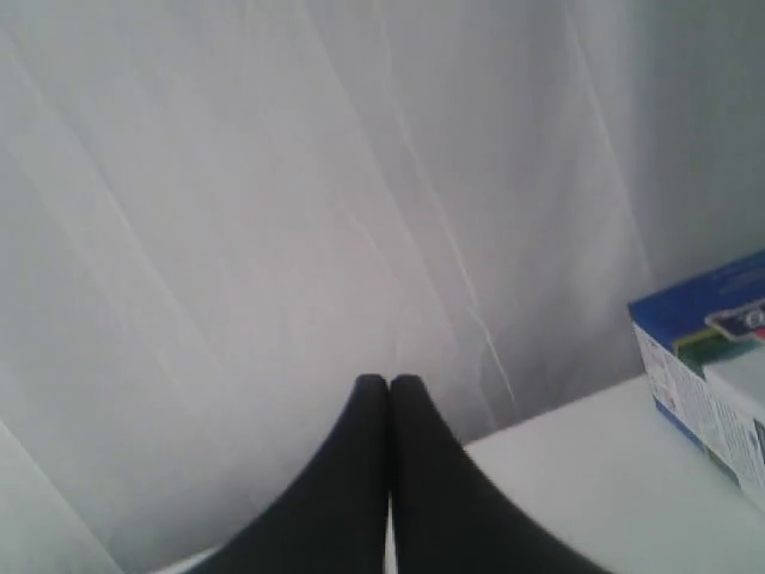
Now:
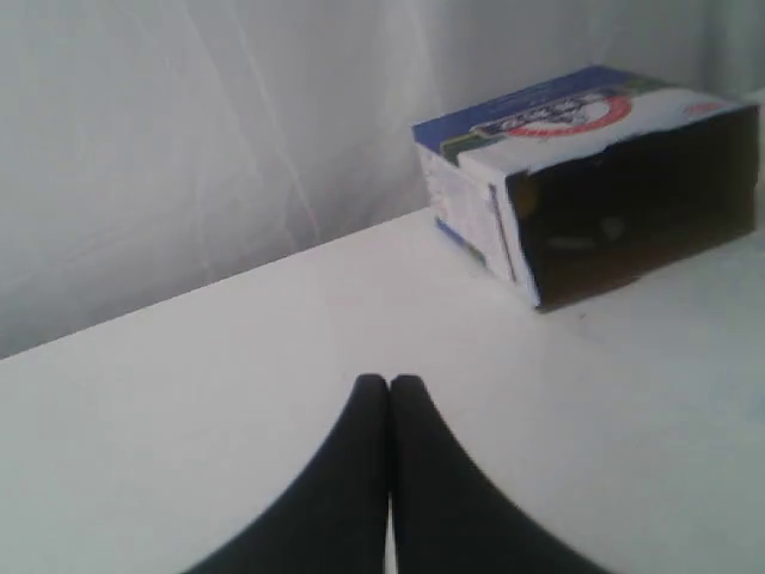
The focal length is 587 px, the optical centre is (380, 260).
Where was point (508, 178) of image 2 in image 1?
out of view
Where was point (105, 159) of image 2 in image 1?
[315, 337]
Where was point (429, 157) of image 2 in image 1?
[653, 344]
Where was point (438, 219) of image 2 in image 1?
[658, 401]
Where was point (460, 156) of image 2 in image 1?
[706, 369]
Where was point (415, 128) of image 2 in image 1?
[630, 307]
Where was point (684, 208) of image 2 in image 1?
out of view
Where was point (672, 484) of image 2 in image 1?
out of view
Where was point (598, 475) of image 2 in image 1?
out of view
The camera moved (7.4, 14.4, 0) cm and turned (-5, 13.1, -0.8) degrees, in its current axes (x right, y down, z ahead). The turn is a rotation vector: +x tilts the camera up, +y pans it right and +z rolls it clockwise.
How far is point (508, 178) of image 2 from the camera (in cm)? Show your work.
In image 1: out of view, so can't triangulate
Estimated depth ≈ 47.1 cm
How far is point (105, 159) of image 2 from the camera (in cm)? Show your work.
In image 1: (315, 337)
Lens distortion: small
Corrected for the turn = (315, 337) rotated by (5, -13.1, 0.8) degrees = (173, 286)
Disparity in y = 286 - 159 = 127 px
Pixels from centre = 286 - 260 = 26 px
Depth = (focal length * move down - pixels from centre * move ahead) / disparity = (587 * 14.4 - 26 * 0) / 127 = (8452.8 - 0) / 127 = 8452.8 / 127 = 66.6 cm
